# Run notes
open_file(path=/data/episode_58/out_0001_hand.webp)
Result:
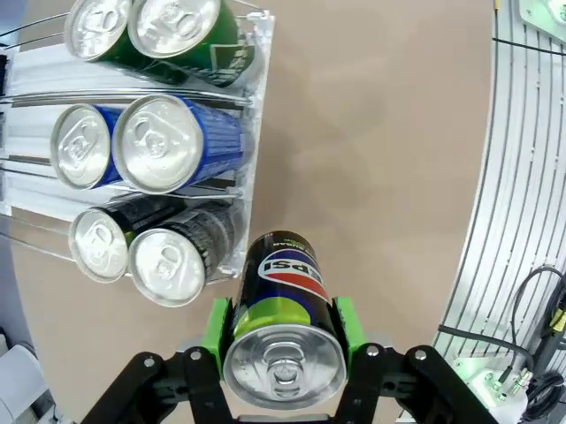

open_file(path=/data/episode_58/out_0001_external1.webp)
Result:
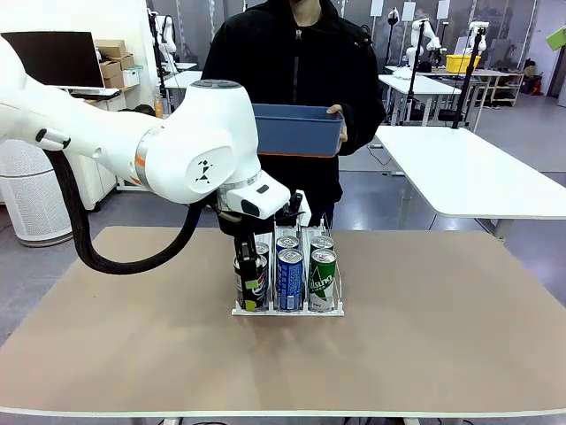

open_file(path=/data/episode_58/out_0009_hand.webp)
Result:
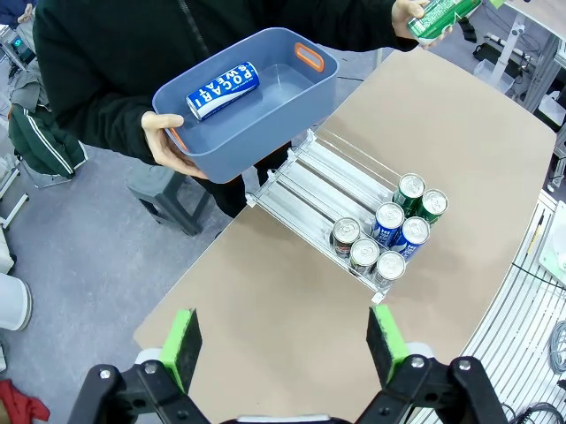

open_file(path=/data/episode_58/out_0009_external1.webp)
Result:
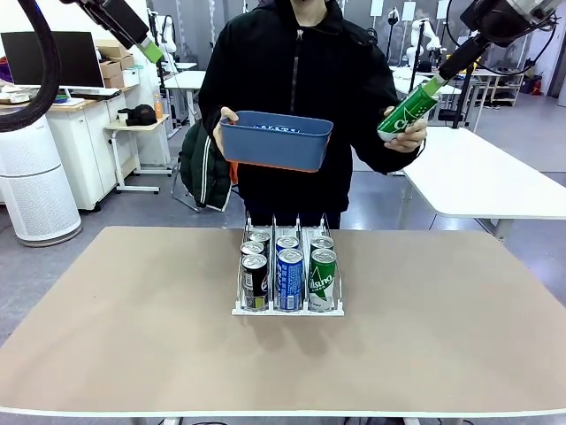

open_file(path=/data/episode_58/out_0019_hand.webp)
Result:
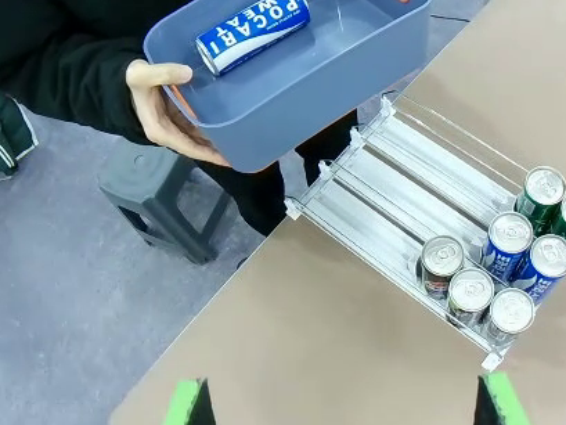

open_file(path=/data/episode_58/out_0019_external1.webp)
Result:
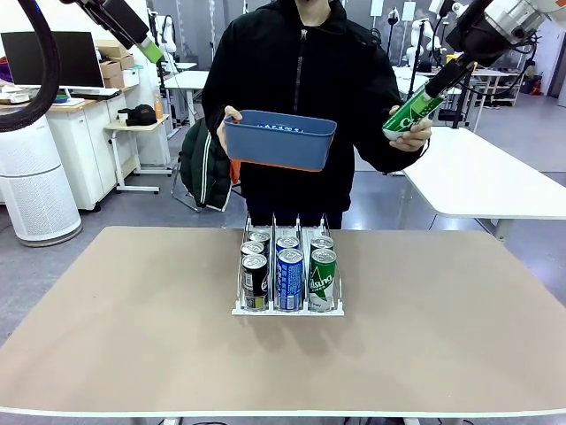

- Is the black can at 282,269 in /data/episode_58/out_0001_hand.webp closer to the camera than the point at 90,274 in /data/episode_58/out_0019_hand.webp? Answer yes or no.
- Yes
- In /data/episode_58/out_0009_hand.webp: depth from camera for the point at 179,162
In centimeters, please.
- 50.6 cm
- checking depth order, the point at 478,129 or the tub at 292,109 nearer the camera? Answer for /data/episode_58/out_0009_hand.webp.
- The tub at 292,109
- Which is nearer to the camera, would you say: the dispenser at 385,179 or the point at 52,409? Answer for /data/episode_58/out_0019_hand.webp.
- The dispenser at 385,179
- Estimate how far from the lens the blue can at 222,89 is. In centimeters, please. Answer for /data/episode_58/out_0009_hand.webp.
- 52.0 cm
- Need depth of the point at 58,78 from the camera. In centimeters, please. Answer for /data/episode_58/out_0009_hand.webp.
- 45.5 cm
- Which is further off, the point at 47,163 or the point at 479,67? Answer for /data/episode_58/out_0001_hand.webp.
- The point at 47,163
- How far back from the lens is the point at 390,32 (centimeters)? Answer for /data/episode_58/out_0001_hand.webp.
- 25.2 cm
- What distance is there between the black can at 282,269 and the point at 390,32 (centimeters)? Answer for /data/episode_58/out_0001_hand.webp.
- 24.3 cm
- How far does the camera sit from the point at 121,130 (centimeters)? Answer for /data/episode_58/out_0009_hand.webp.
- 51.1 cm
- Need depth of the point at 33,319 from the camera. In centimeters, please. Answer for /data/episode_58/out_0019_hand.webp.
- 185.6 cm
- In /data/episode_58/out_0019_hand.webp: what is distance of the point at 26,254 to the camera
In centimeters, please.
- 199.9 cm
